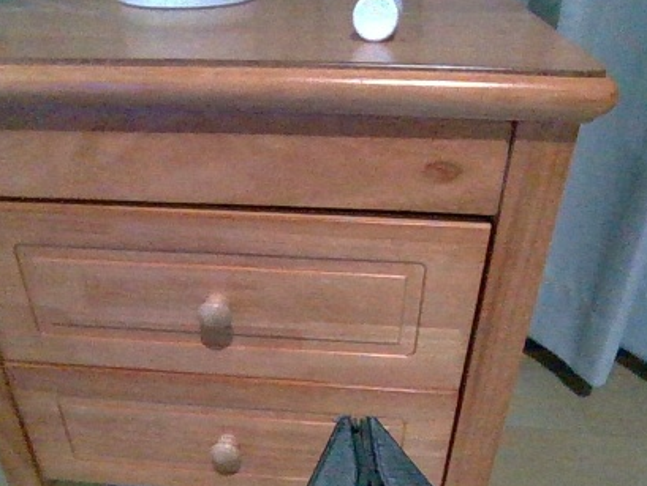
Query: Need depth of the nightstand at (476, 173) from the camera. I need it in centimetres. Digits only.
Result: 39.7
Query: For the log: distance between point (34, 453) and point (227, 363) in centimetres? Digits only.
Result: 23.8
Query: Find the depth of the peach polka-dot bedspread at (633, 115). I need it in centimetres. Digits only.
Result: Not in the image
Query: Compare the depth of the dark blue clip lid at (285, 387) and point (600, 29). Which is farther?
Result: No dark blue clip lid visible
